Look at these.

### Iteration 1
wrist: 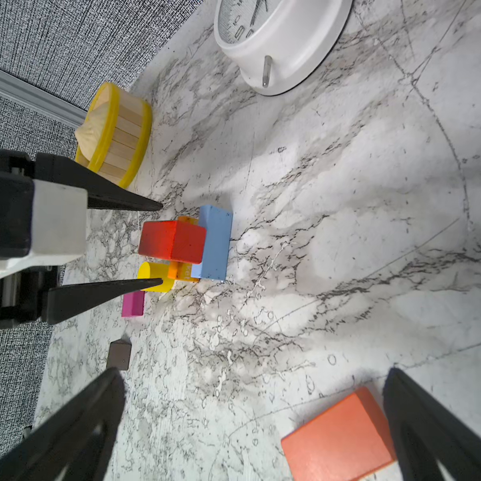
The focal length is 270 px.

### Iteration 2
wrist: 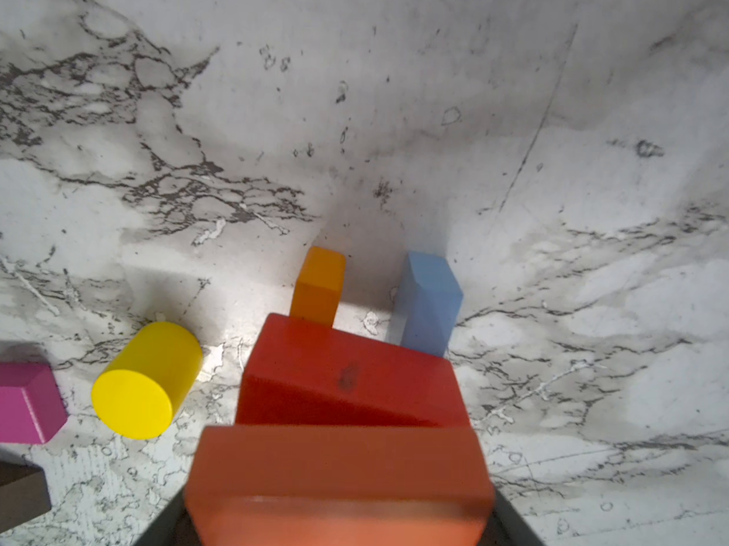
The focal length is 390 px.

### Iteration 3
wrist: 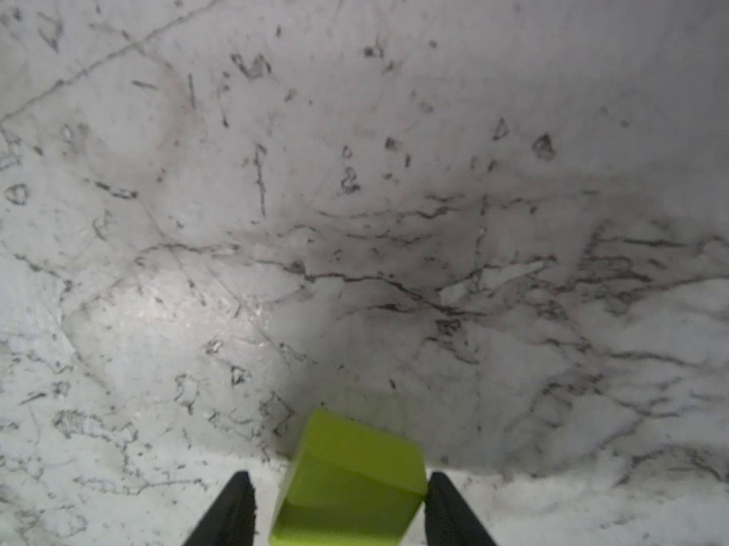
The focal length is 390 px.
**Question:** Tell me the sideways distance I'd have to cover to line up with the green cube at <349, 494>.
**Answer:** 3 mm to the right.

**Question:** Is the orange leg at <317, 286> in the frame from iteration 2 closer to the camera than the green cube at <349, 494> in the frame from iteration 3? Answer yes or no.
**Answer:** No.

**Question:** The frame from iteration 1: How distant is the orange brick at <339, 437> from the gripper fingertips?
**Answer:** 82 mm.

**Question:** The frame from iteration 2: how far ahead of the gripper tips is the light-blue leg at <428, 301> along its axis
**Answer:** 41 mm.

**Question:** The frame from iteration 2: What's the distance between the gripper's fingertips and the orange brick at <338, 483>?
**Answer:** 23 mm.

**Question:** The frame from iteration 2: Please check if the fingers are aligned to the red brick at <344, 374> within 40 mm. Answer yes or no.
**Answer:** Yes.

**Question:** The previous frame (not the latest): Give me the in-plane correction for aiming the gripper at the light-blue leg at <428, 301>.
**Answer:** 28 mm to the right; 27 mm up.

